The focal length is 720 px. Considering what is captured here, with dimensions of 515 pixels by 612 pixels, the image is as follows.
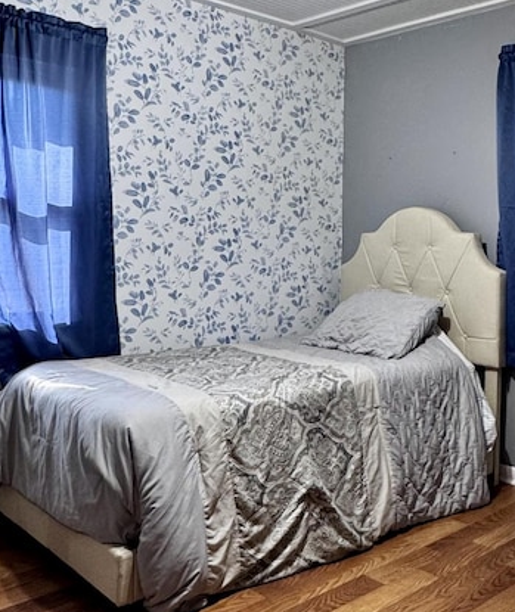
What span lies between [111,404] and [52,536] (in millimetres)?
605

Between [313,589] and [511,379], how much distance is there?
1.63 meters

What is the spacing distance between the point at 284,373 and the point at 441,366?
0.82 metres

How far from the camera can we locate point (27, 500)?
9.32ft

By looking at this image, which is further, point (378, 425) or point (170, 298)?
point (170, 298)

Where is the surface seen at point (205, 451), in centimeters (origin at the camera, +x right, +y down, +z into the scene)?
(-16, 48, 241)

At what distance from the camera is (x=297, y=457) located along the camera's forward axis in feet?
8.65

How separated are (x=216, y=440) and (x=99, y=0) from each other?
2.13m

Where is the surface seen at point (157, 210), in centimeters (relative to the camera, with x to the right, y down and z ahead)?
(-49, -48, 356)

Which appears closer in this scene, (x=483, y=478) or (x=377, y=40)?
(x=483, y=478)

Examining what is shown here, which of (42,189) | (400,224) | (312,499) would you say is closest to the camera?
(312,499)

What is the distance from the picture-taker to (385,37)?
4081 millimetres

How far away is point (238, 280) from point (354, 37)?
5.35ft

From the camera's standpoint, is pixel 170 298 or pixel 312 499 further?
pixel 170 298

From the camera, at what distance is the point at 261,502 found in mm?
2540

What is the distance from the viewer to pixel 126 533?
2314 millimetres

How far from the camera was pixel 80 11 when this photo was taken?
128 inches

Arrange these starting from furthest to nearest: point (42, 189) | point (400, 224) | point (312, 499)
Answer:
point (400, 224) > point (42, 189) > point (312, 499)

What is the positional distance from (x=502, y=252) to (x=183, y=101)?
1.78 m

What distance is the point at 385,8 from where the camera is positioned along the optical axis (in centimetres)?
360

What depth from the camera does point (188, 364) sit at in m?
3.06

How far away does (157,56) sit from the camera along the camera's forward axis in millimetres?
3500

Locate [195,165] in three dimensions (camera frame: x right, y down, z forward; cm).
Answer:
(-31, -72, 368)
